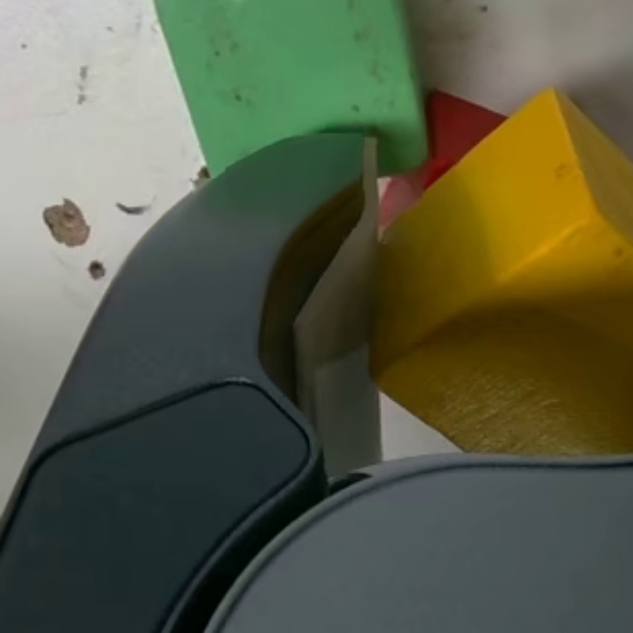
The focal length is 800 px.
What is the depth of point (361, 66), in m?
0.140
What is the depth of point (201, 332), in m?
0.083
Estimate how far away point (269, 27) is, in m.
0.138
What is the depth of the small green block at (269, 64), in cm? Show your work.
Actual span ~ 4.2 cm
Opposite edges: (178, 81), (410, 38)
Span in pixels = sqrt((410 - 178)**2 + (81 - 38)**2) = 236 px
Distance from the camera = focal length * actual span / span in pixels = 800 * 4.2 / 236 = 14.2 cm
